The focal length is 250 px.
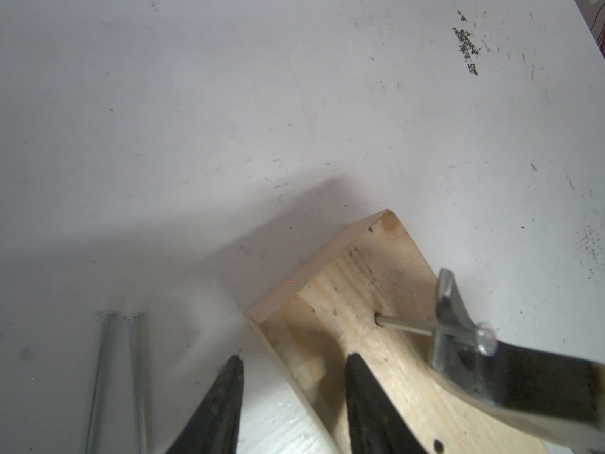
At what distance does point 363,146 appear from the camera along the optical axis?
0.176 metres

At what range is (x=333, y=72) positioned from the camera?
18.0 cm

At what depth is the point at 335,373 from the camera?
97mm

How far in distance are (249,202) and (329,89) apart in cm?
9.7

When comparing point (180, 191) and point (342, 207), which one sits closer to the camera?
point (180, 191)

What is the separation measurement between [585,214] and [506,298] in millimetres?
155

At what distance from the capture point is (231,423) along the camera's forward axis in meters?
0.080

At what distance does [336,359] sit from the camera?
0.098m

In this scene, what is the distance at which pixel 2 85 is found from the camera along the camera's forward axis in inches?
4.21

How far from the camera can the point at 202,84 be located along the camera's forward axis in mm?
142

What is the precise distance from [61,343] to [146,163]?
0.079 m

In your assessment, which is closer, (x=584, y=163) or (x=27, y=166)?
(x=27, y=166)

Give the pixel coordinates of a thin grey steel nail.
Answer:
[402,325]

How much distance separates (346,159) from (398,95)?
76 mm

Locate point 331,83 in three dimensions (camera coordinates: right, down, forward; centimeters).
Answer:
(2.0, -9.4, 17.7)

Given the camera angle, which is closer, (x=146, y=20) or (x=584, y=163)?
(x=146, y=20)

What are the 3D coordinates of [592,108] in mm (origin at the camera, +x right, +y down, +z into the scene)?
(348, -133, 318)

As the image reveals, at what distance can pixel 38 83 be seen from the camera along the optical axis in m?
0.112
